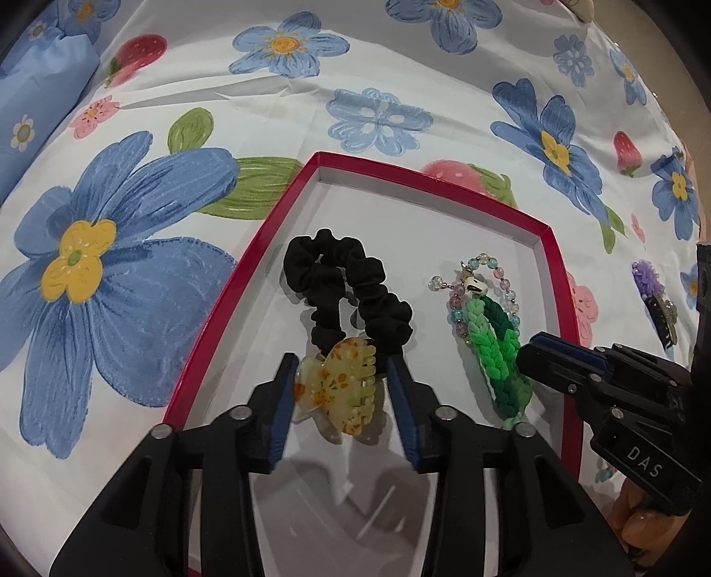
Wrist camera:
Q1. Checking: how far is point [372, 189] from my camera right now in millimetres? Roughly is fine.
A1. 207 millimeters.

Q2. camera to point [269, 200] longer than camera to point [149, 365]?
A2. Yep.

Q3. Guess how far point [557, 314] is from the lens. Give it in millimetres. Roughly is fine.
A3. 157 millimeters.

